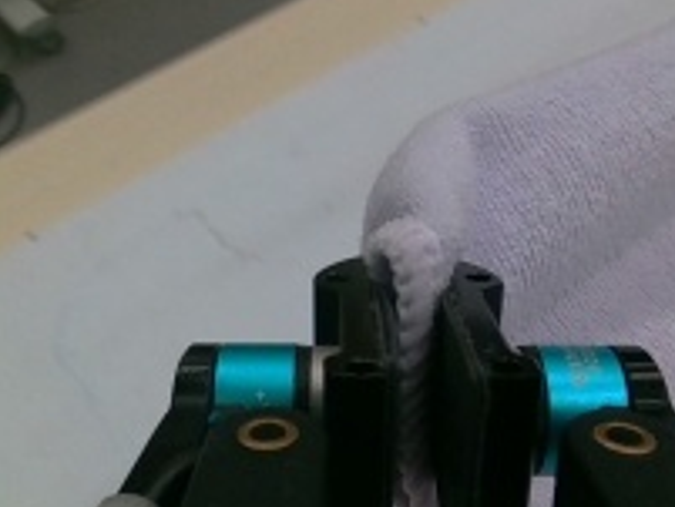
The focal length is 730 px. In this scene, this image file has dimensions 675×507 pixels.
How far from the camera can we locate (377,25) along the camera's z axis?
354mm

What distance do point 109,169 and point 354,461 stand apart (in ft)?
0.857

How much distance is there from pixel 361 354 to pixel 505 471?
0.021 m

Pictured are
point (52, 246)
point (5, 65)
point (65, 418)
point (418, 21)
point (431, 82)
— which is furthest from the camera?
point (5, 65)

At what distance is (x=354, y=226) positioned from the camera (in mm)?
274

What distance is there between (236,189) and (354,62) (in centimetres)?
8.7

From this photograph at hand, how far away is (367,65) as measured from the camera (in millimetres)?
330

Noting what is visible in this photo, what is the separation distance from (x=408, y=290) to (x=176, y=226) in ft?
0.638

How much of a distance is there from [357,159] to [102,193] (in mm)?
107

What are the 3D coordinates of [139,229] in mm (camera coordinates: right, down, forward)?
(-77, -9, 283)

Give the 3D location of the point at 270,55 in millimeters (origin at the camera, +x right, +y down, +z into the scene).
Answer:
(-32, -94, 351)

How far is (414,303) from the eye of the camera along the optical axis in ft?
0.335

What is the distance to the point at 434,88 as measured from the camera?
1.037ft

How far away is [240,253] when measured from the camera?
271 mm

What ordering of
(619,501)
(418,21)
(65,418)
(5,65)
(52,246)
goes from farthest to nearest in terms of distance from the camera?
1. (5,65)
2. (418,21)
3. (52,246)
4. (65,418)
5. (619,501)

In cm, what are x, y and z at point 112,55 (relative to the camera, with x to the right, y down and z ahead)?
(-43.2, -37.9, 141.0)

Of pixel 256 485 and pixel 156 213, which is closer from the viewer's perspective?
pixel 256 485

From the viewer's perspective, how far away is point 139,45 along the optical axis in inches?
55.94

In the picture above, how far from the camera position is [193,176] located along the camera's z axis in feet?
0.976

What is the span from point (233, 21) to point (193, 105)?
117.4 cm

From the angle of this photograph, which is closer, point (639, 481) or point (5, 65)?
point (639, 481)

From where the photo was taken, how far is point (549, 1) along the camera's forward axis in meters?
0.347

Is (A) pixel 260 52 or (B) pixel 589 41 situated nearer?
(B) pixel 589 41
